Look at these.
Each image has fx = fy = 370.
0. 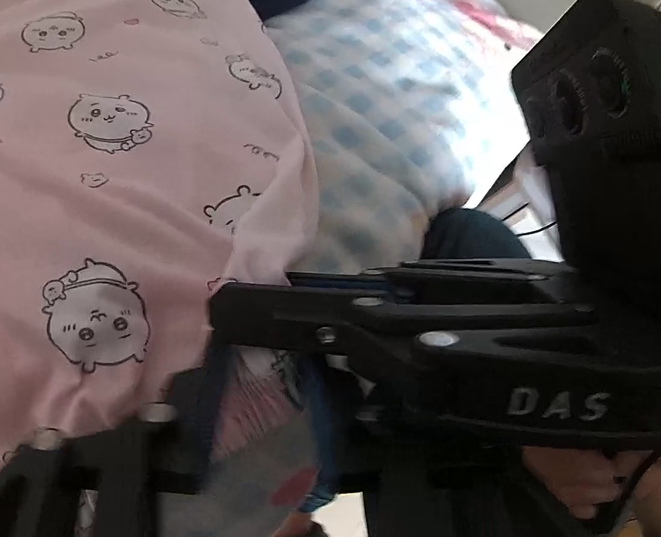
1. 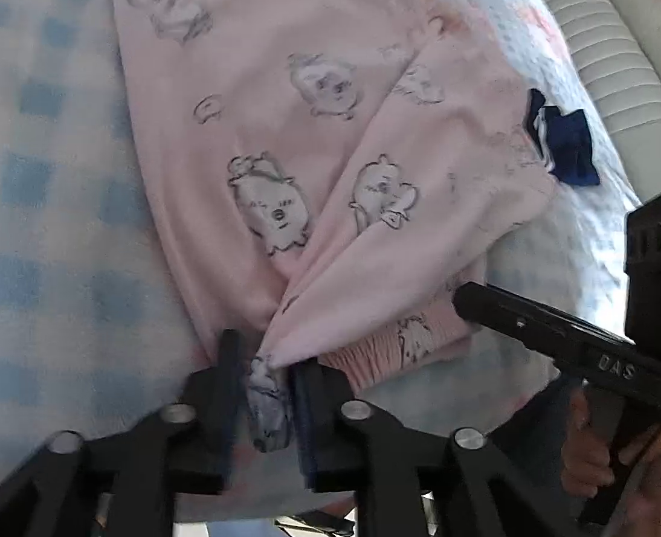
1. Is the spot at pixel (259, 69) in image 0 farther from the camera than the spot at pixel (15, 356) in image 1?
yes
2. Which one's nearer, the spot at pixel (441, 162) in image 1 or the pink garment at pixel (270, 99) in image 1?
the pink garment at pixel (270, 99) in image 1
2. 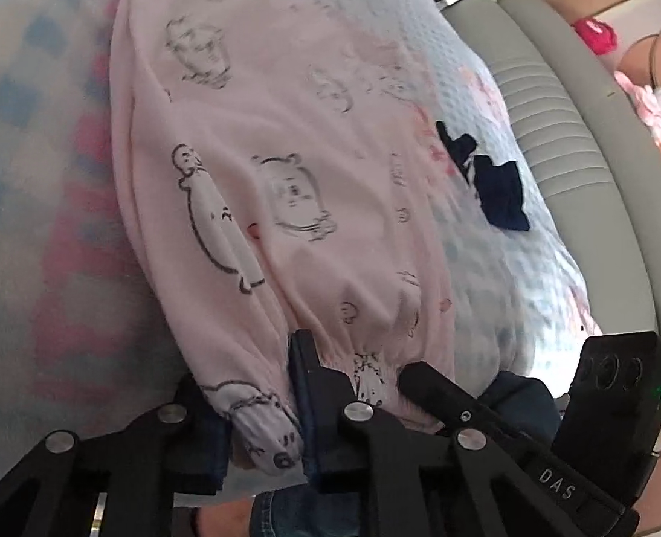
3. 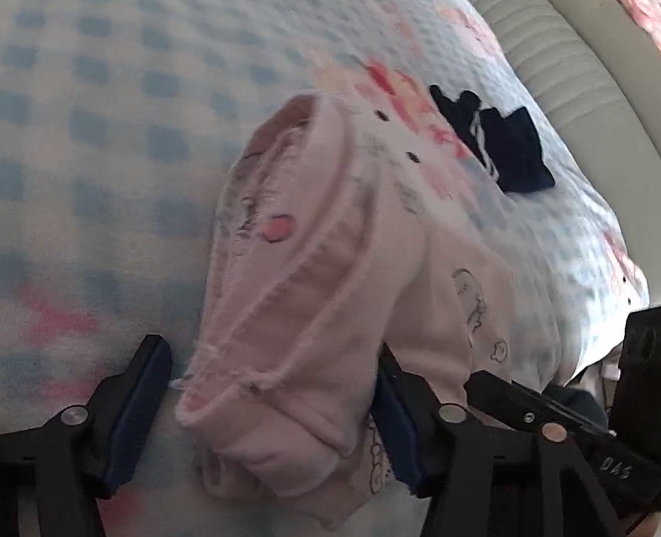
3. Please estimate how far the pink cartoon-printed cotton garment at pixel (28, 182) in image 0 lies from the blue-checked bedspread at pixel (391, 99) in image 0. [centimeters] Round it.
25 cm
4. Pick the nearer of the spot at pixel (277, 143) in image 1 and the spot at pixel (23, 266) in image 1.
the spot at pixel (23, 266) in image 1
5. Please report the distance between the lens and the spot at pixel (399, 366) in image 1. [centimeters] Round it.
16 cm
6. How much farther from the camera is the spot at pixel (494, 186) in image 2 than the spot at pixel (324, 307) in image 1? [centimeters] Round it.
41 cm
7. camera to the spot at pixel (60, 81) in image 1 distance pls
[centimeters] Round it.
8 cm
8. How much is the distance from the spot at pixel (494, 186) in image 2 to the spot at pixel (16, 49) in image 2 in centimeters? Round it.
58 cm
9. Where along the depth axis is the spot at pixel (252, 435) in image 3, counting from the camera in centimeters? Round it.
8 cm
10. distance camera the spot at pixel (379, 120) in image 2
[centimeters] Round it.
24 cm
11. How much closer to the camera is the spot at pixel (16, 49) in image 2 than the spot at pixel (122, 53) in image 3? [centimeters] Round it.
5 cm
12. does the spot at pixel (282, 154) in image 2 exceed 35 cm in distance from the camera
no
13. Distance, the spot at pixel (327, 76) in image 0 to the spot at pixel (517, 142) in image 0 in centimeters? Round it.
26 cm
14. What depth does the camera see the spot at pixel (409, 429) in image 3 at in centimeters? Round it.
8 cm
